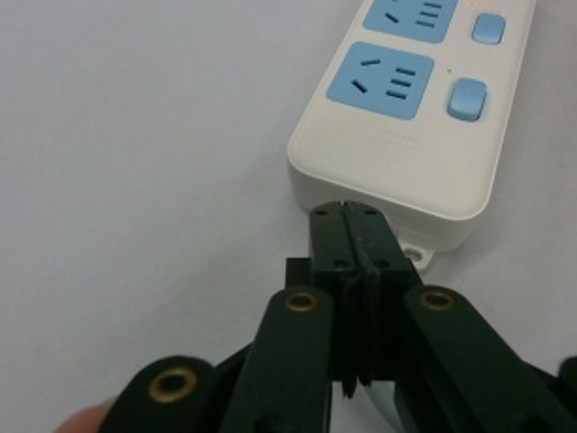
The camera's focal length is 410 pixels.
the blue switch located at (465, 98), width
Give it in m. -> Approximately 0.012 m
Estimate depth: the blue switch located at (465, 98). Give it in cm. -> Approximately 14.9 cm
